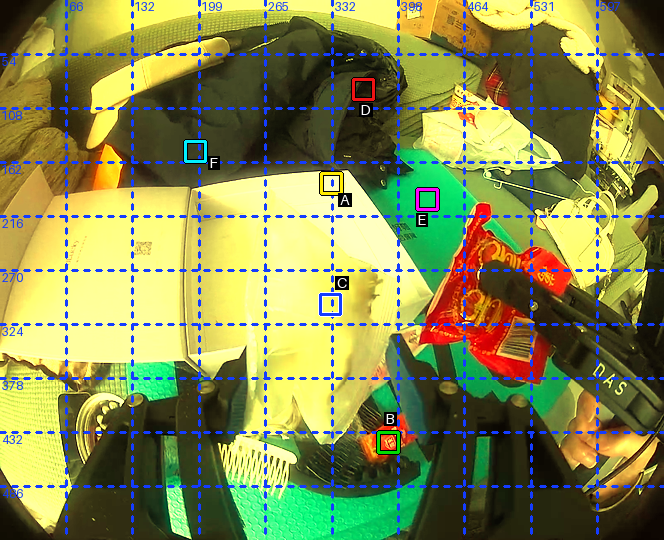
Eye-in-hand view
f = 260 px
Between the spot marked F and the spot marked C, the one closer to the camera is the spot marked C.
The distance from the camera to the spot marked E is 18.6 inches.
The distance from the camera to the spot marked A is 15.0 inches.
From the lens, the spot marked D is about 15.1 inches away.
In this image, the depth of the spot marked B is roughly 7.4 inches.
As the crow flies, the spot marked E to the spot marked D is 9.8 inches.
